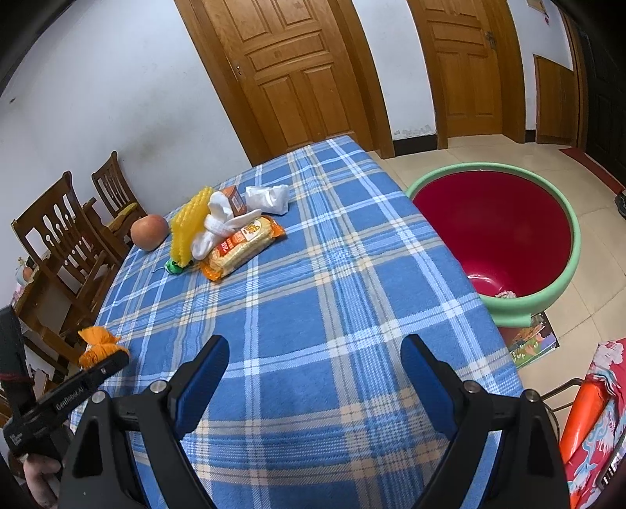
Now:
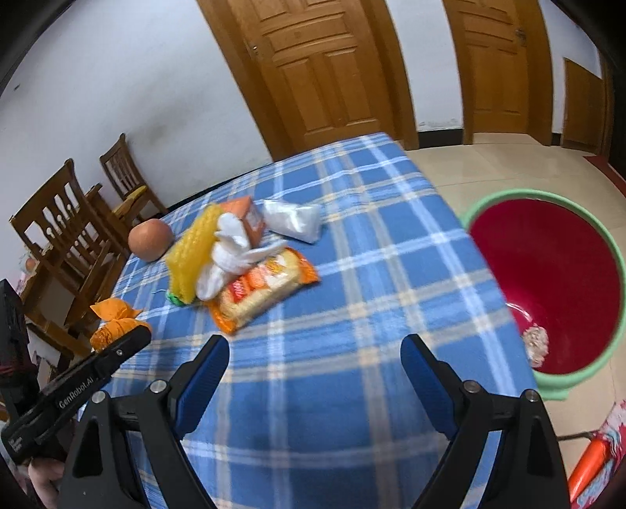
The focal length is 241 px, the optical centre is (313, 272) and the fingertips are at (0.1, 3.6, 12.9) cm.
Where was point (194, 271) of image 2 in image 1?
[190, 236]
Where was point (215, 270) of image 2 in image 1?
[207, 235]
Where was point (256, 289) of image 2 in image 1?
[238, 243]
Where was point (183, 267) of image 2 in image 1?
[183, 227]
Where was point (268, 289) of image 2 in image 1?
[247, 242]
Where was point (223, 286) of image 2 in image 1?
[213, 247]
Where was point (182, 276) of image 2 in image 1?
[182, 235]
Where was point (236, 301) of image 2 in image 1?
[223, 255]
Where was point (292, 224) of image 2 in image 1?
[266, 202]
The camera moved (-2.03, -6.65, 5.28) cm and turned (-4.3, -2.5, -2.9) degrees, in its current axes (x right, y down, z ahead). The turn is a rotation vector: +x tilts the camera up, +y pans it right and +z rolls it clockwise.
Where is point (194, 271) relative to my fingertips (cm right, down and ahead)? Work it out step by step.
In image 1: (190, 236)
Lens distortion: too large to triangulate
Estimated depth ≈ 18.6 cm
Right of the camera ≈ -10.1 cm
Down from the camera ≈ -0.1 cm
From the fingertips = (right, down, depth) - fingertips = (-10.1, -0.1, 18.6) - (0.1, 3.6, 12.9) = (-10.2, -3.7, 5.7) cm
Between the fingers? no
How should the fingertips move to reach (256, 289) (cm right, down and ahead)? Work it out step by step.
In image 1: (238, 243)
Lens distortion: small
Corrected for the turn = (238, 243) rotated by (4.3, 2.5, 2.9) degrees = (251, 221)
Disparity in y = 221 - 289 = -68 px
Pixels from centre = 221 - 272 = -51 px
Depth = (focal length * move down - pixels from centre * move ahead) / disparity = (241 * (-6.65) - (-51) * 5.28) / (-68) = (-1602.65 - (-269.28)) / (-68) = -1333.37 / (-68) = 19.6 cm
Right of the camera = (x - centre x) * depth / focal length = (256 - 313) * 19.6 / 241 = -4.6 cm
Down from the camera = (y - centre y) * depth / focal length = (289 - 272) * 19.6 / 241 = 1.4 cm
From the fingertips = (right, down, depth) - fingertips = (-4.6, 1.4, 19.6) - (0.1, 3.6, 12.9) = (-4.7, -2.2, 6.7) cm
Between the fingers? no
